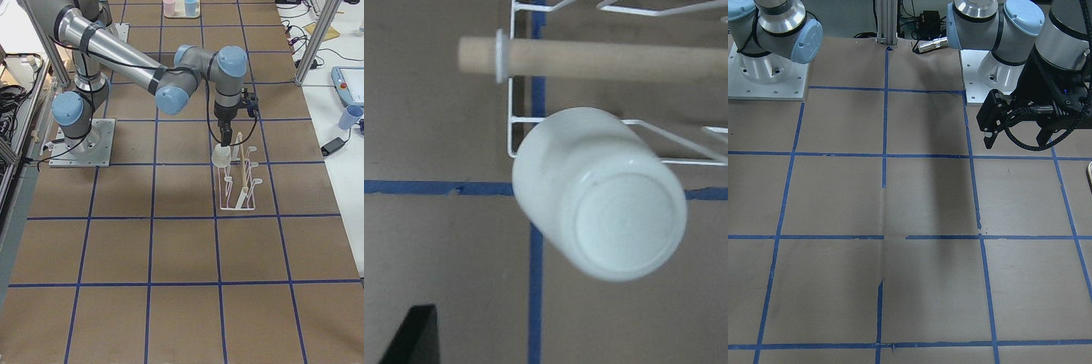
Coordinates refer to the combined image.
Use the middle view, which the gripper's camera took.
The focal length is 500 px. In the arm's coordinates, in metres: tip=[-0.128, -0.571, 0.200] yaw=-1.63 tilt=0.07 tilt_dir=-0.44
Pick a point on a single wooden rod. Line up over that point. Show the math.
Single wooden rod: at (686, 61)
Spot straight below the gripper: (576, 270)
Gap right in the picture ≈ 0.040 m
Gap up in the picture ≈ 0.082 m
Picture right, in the arm's axes = (cos(yaw), sin(yaw)) = (cos(-1.63), sin(-1.63)) = (-0.059, -0.998)
Picture up, in the arm's axes = (-sin(yaw), cos(yaw)) = (0.998, -0.059)
Move = gap right × picture right + gap up × picture up = 0.040 × (-0.059, -0.998) + 0.082 × (0.998, -0.059) = (0.079, -0.045) m
Target = tip + move = (-0.128, -0.571) + (0.079, -0.045) = (-0.049, -0.616) m
Length of the move = √(0.079² + (-0.045)²) = 0.091 m
Lined up before the move (within 0.02 m)? 0.091 ≥ 0.02, so no
